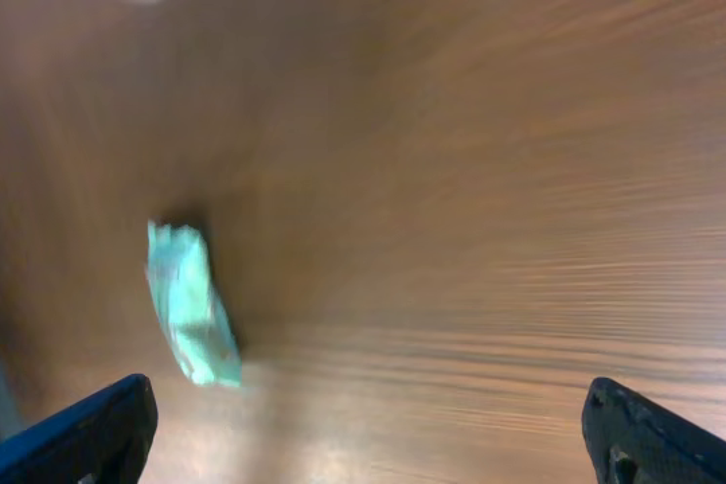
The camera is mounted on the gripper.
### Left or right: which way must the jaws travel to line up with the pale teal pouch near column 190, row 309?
left

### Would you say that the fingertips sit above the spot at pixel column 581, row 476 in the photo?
yes

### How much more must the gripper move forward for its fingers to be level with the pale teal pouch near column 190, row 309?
176 millimeters

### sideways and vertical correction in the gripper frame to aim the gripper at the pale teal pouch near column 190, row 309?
left: 121 millimeters; down: 94 millimeters

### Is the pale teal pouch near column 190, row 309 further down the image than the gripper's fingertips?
no

